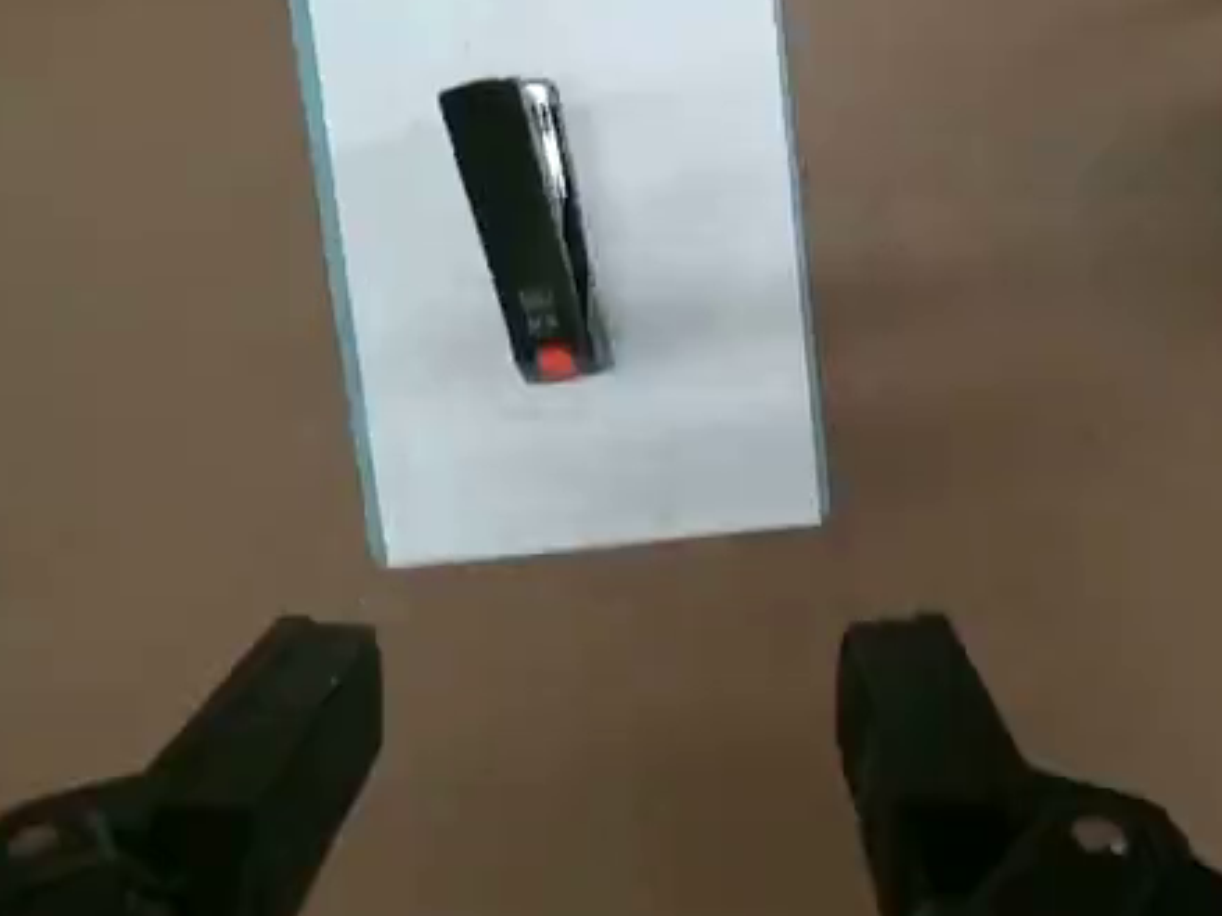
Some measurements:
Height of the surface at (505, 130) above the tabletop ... 5.7 cm
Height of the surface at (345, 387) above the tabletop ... 0.0 cm
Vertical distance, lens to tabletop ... 50.0 cm
